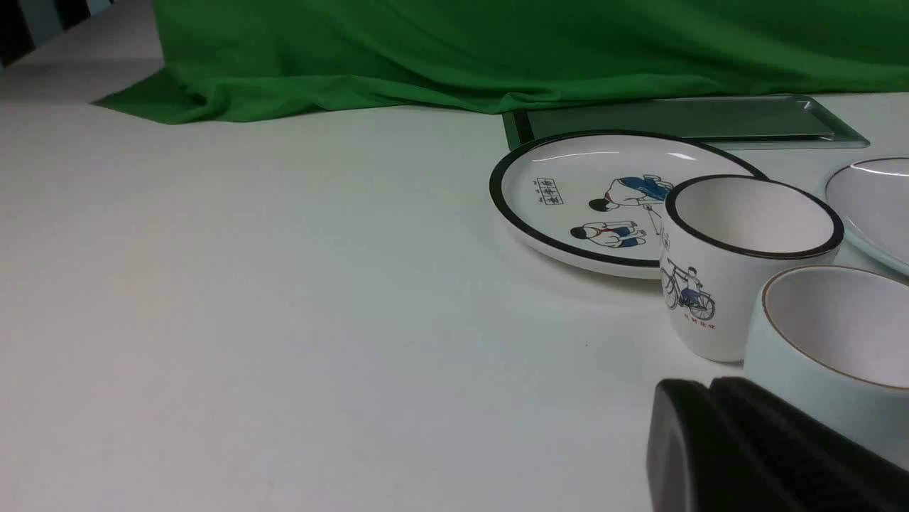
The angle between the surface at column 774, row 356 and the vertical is 4°.
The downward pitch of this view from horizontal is 34°.
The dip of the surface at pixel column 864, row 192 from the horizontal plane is 9°.
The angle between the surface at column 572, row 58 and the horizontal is 87°.
